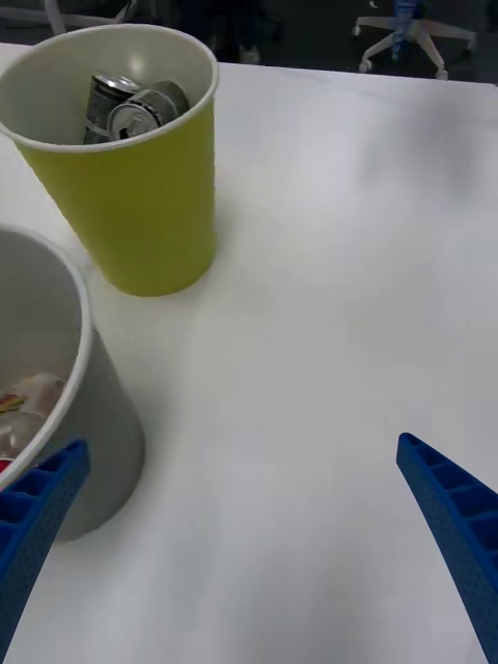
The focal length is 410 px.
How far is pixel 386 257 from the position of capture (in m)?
0.536

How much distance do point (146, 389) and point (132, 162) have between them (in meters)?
0.236

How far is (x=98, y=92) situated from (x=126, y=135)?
0.074 metres

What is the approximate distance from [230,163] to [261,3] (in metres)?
2.729

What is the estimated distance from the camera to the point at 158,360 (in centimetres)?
47.0

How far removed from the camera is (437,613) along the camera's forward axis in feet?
1.115

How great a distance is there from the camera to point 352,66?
2215mm

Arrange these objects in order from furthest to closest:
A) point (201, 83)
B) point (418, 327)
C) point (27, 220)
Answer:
point (27, 220) > point (418, 327) > point (201, 83)

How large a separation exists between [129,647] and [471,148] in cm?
78.5

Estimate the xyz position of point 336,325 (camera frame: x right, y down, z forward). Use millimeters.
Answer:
(106, -11, 486)

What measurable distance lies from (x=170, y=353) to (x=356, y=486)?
245mm

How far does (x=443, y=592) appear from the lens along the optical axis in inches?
13.65

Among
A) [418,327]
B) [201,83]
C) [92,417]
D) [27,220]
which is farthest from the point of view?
[27,220]

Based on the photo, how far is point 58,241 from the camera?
1.848ft

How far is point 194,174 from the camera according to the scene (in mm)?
390

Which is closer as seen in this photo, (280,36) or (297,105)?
(297,105)

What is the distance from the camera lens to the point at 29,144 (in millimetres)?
321

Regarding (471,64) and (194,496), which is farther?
(471,64)

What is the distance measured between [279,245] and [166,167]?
23.0 centimetres

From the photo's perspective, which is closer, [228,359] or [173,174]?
[173,174]

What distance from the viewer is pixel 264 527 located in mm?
377

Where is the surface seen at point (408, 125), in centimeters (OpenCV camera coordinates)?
(27.1, -35.4, 68.3)

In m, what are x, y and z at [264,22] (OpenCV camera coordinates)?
(0.098, -1.867, 2.416)
